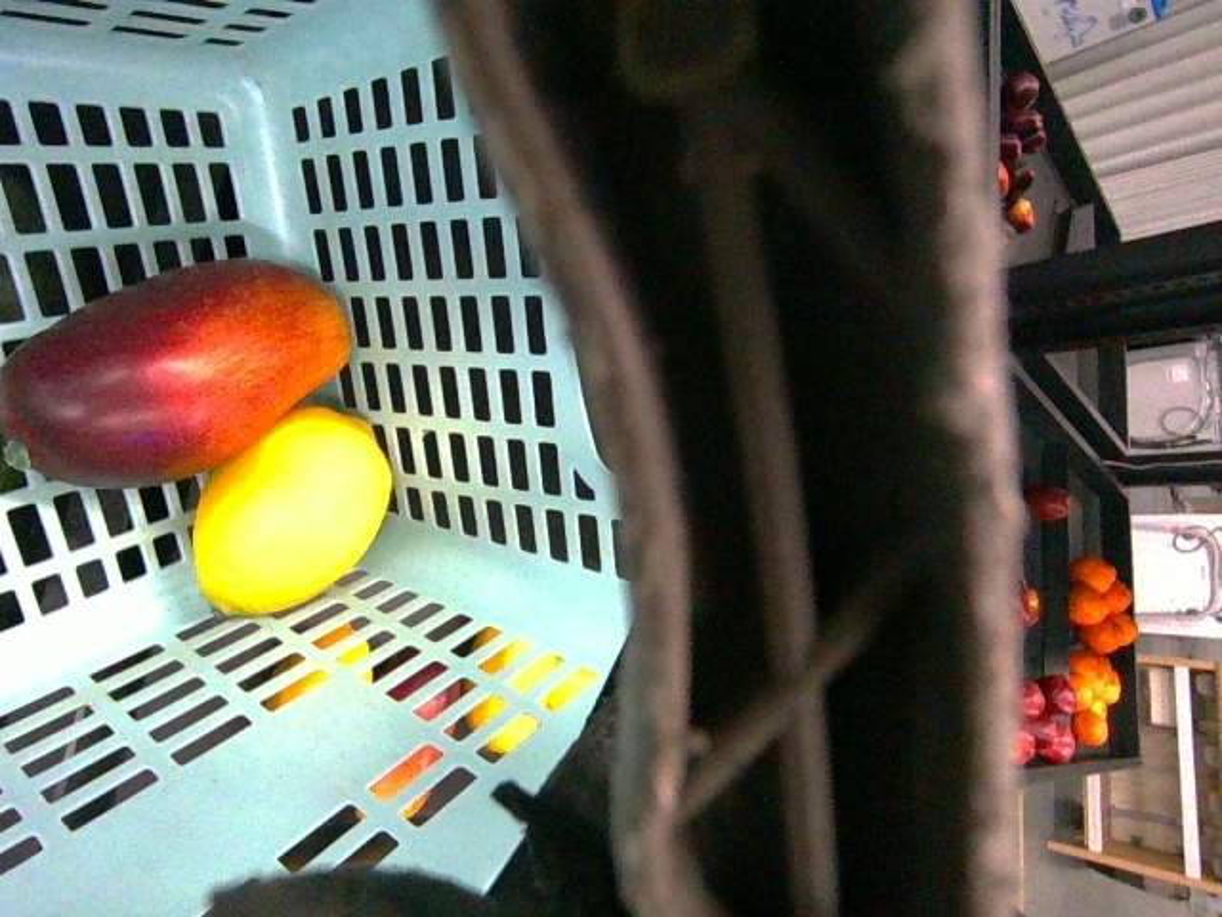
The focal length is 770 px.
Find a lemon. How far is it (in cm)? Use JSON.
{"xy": [291, 514], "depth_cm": 27.6}
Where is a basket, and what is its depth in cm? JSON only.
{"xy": [184, 132], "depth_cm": 27.3}
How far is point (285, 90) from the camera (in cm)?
27.7
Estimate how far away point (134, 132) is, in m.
0.260
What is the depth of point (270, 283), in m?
0.264
